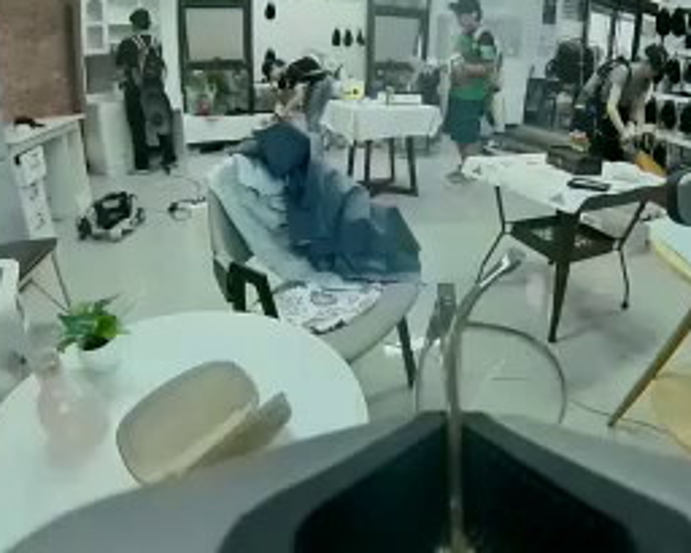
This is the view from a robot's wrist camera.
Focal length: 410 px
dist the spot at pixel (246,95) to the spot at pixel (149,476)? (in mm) 5257 millimetres
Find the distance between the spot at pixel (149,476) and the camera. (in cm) 38.6 centimetres
